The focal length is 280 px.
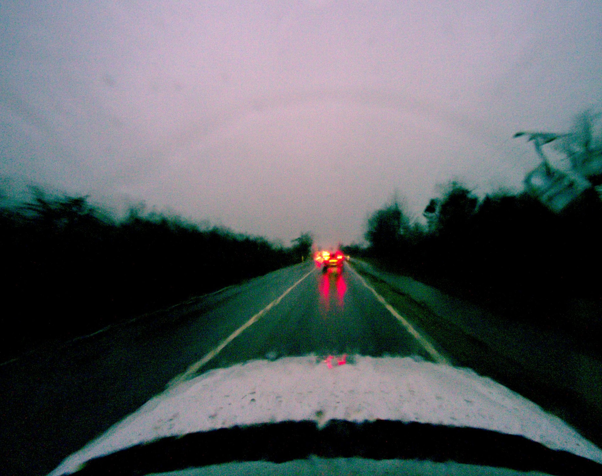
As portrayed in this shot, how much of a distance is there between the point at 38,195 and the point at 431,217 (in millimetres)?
34542

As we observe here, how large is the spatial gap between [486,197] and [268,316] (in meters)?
19.3

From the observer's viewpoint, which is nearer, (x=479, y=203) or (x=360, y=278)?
(x=360, y=278)

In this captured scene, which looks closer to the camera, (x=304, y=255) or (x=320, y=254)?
(x=320, y=254)

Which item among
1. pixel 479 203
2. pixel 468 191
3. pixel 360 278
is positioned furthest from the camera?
pixel 468 191

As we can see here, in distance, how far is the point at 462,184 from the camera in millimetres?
25340

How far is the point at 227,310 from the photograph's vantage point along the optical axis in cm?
802

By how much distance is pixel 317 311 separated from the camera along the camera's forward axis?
7074mm

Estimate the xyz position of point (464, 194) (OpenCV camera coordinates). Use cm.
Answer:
(1625, -419, 2632)

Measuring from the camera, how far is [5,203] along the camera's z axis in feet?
58.8

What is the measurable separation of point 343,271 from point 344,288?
1.29 meters

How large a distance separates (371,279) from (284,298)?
720 centimetres

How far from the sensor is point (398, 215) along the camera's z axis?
50.1 meters

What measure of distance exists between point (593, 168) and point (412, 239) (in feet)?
70.9

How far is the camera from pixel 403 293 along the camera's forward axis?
10.4 metres

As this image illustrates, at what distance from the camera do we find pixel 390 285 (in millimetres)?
12782

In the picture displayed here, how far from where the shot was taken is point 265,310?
742 cm

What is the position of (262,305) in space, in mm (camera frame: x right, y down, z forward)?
(-1040, 1868, 7872)

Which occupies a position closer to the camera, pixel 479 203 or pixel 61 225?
pixel 479 203

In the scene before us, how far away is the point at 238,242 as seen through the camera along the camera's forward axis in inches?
1484

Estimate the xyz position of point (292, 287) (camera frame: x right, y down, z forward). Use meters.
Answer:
(-0.36, 2.17, 12.17)

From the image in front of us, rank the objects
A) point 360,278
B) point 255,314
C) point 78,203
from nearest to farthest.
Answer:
point 255,314, point 360,278, point 78,203

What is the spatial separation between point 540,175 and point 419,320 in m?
28.5
